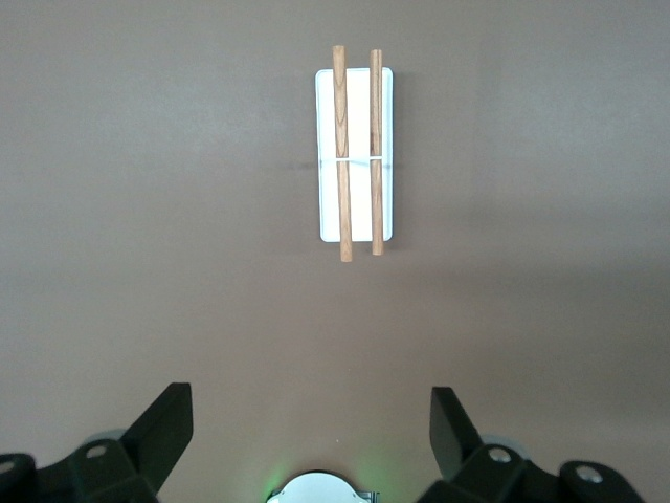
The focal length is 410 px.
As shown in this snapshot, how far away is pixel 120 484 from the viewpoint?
8.9cm

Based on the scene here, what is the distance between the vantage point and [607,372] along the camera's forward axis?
649mm

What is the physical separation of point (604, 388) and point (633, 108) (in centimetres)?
43.2

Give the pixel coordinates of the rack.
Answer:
[354,153]

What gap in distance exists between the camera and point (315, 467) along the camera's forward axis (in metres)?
0.71

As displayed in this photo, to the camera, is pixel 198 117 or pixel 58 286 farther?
pixel 58 286

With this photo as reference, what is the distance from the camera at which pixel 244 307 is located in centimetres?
64.6

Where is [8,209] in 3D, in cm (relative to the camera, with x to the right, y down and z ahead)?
(-50.9, -7.2, 62.1)

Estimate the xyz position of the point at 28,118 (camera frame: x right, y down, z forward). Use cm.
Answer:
(-45.4, -20.1, 59.0)

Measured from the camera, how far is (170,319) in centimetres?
65.4

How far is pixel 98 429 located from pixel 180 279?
32.3cm

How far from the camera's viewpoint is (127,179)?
606mm

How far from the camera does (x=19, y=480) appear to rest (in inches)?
3.79

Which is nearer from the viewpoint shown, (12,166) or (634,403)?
(12,166)

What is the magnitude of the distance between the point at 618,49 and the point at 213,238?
24.74 inches

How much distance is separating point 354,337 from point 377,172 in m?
0.28

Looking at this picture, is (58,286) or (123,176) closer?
(123,176)

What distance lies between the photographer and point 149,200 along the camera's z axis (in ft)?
2.01
